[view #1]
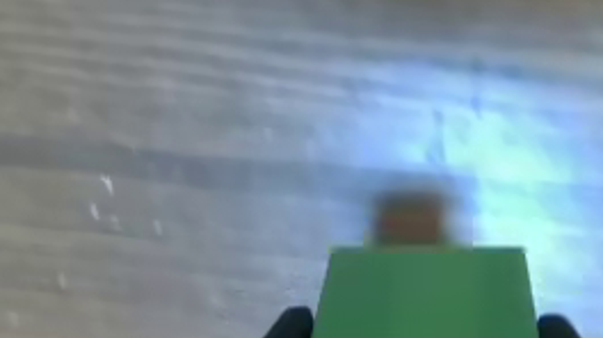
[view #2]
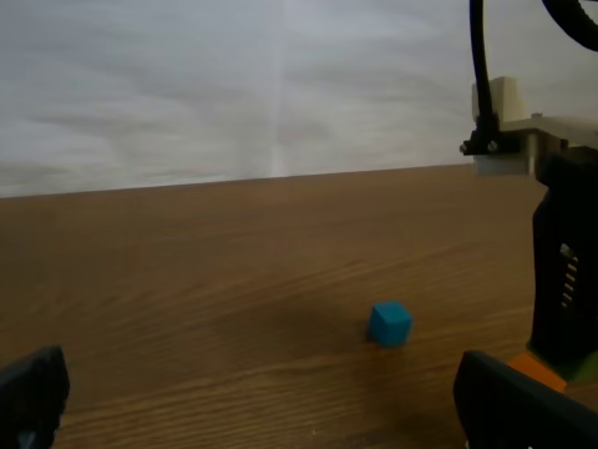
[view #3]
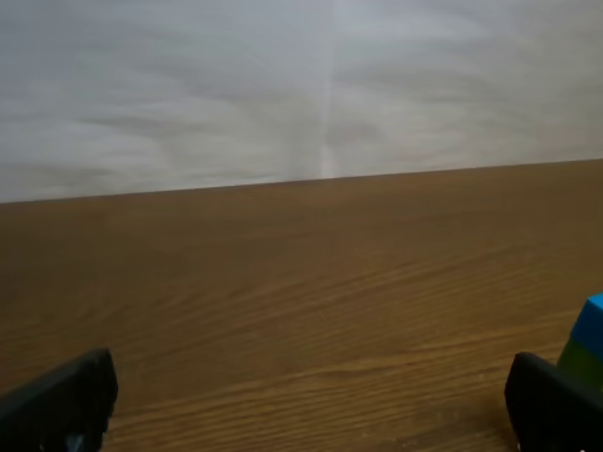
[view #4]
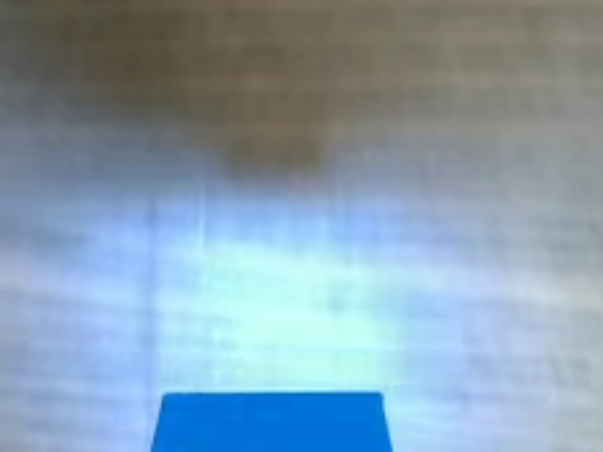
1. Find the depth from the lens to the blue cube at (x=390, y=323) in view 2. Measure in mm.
Maybe 361 millimeters.
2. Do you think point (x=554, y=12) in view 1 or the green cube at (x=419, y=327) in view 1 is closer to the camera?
Should be the green cube at (x=419, y=327) in view 1.
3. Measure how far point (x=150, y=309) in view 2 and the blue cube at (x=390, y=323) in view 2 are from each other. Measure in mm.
~221 millimeters
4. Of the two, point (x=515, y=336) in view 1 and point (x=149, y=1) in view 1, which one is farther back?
Point (x=149, y=1) in view 1, it's more distant.
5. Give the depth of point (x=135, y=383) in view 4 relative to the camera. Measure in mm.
Estimated at 177 millimeters.
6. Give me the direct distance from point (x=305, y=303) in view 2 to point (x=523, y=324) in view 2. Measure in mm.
214 millimeters
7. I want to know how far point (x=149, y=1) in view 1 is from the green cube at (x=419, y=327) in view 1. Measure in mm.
It's about 162 millimeters.
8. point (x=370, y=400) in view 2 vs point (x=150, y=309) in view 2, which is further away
Point (x=150, y=309) in view 2 is further.
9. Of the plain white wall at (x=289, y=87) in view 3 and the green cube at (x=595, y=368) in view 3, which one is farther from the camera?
The plain white wall is the more distant one.
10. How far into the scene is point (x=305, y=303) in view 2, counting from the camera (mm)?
407 millimeters.
